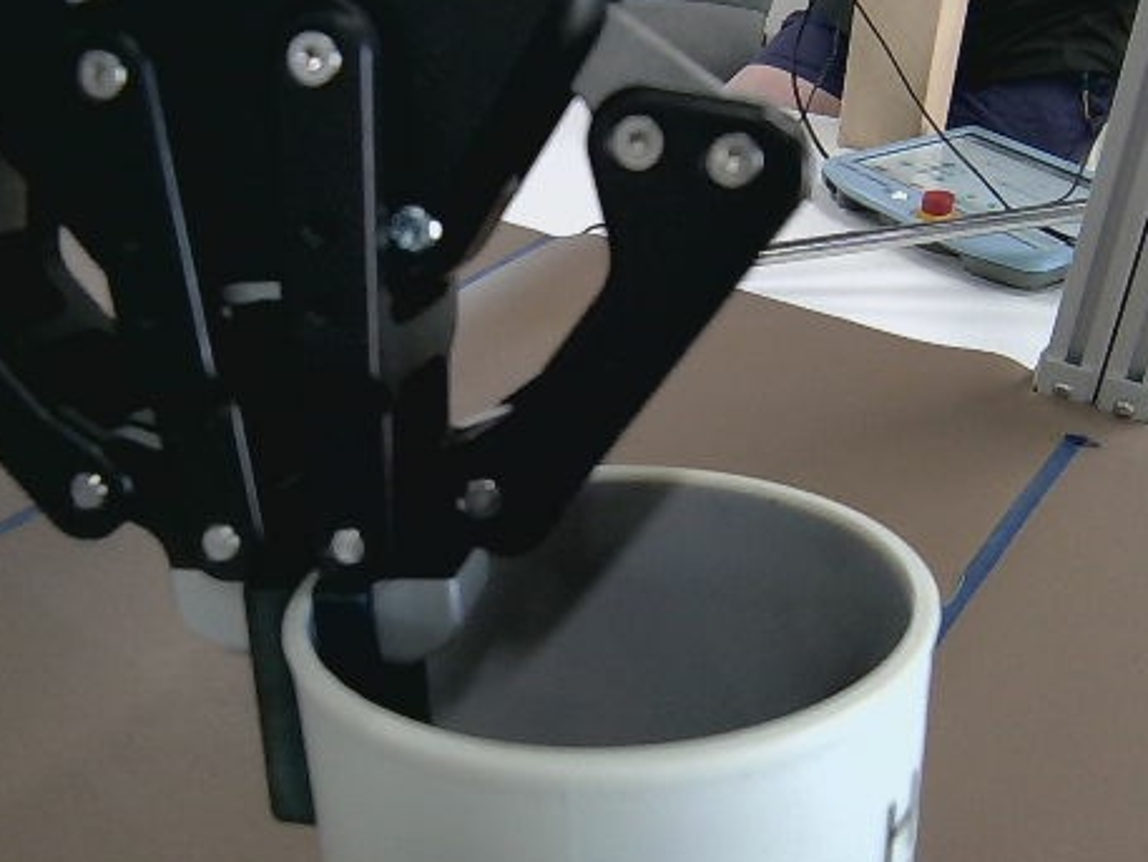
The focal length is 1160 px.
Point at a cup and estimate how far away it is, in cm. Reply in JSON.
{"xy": [636, 848], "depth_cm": 11.0}
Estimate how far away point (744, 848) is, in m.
0.111
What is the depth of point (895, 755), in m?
0.119
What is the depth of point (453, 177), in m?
0.144
